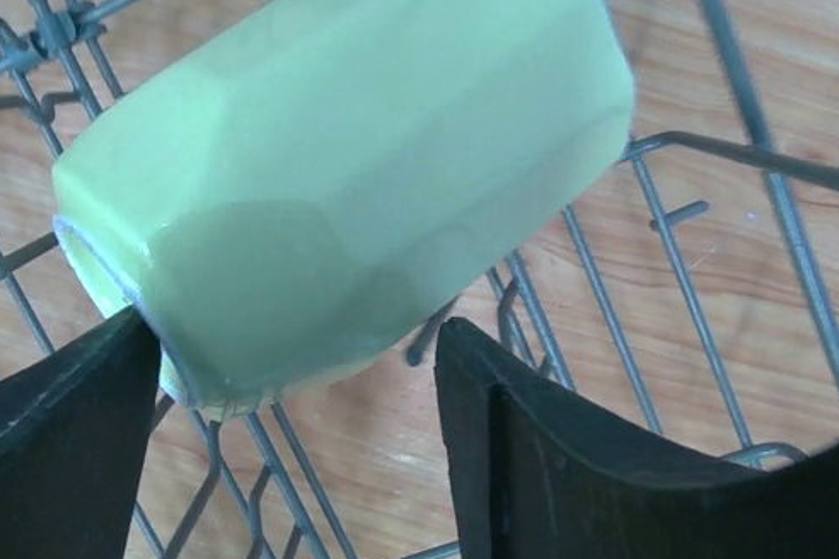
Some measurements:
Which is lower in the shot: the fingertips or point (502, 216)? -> the fingertips
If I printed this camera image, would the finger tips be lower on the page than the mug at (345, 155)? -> yes
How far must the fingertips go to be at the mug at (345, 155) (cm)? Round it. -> 4 centimetres
